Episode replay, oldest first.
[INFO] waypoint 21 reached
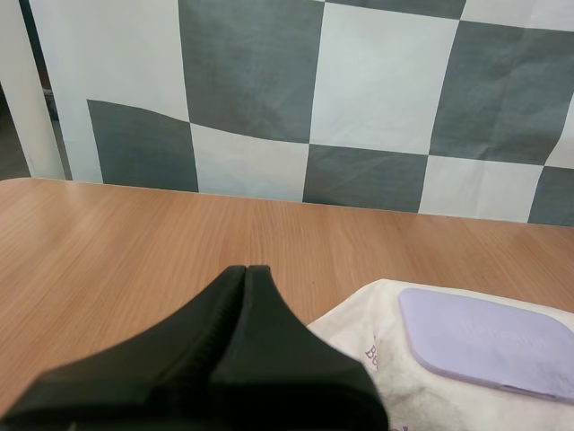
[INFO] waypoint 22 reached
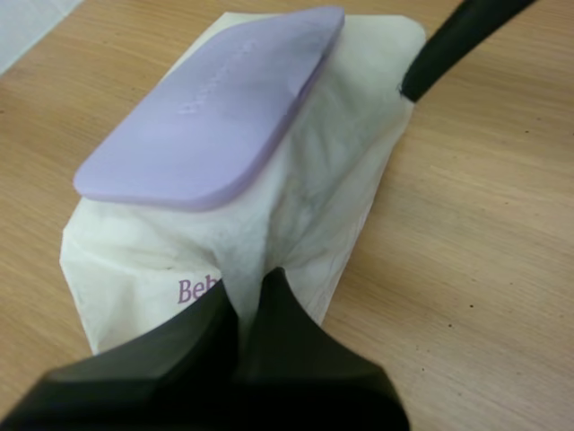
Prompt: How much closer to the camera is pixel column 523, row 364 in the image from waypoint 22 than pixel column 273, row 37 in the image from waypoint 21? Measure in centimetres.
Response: 23.9

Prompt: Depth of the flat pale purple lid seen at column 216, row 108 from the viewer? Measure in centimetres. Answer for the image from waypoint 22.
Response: 11.3

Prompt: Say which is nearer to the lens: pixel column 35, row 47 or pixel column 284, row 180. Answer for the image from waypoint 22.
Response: pixel column 284, row 180

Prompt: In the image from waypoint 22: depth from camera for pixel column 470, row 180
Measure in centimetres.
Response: 19.8

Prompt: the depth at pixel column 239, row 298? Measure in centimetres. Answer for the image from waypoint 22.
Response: 9.8

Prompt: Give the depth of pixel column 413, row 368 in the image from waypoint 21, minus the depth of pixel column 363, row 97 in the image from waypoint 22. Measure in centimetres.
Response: 4.1

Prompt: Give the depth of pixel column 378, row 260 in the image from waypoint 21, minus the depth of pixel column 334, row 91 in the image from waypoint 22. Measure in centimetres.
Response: 23.9

